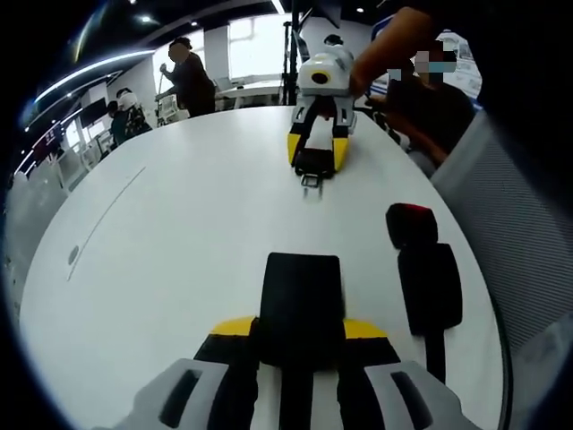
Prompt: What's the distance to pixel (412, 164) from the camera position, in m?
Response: Maybe 0.301 m.

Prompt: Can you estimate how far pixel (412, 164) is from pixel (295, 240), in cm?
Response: Straight line: 29.0 cm.

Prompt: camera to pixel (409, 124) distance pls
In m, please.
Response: Approximately 0.676 m.

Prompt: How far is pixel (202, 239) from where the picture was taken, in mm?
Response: Somewhere near 181 mm.

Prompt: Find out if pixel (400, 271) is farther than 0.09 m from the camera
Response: yes

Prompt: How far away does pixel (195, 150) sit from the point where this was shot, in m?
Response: Estimated at 0.343 m.

